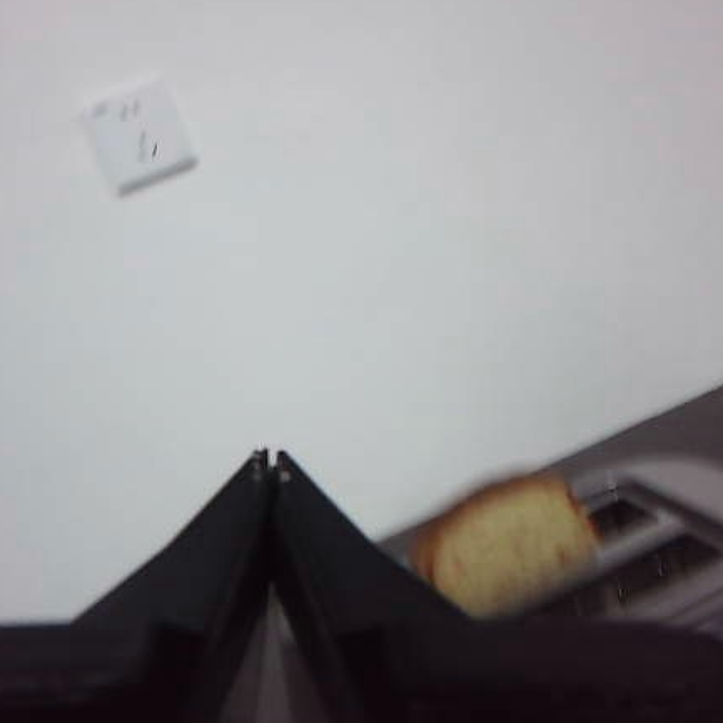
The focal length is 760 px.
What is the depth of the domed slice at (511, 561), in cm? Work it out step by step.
Actual size ≈ 6.6 cm
Opposite edges: (473, 493), (534, 600)
Size in the image = √((534 - 473)² + (600 - 493)²) = 123 px
Depth = focal length · actual size / size in the image = 760 · 6.6 / 123 = 40.8 cm
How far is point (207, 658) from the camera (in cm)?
7.6
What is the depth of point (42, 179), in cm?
73.3
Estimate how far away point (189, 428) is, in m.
0.771
